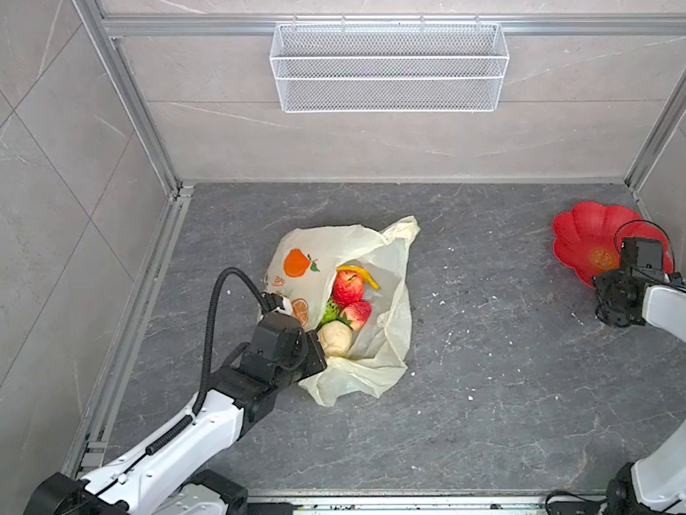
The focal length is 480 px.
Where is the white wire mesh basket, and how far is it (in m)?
(316, 71), 0.900 m
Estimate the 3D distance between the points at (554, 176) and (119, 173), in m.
1.03
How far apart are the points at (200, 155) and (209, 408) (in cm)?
77.5
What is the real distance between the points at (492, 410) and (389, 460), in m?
0.20
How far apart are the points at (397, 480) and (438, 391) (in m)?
0.17
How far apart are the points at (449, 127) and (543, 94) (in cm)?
22.0
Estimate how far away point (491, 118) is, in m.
1.12
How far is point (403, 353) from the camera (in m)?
0.90
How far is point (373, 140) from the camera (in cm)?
116.5
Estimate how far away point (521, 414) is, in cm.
86.9
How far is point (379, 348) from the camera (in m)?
0.90
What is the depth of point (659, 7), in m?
0.92
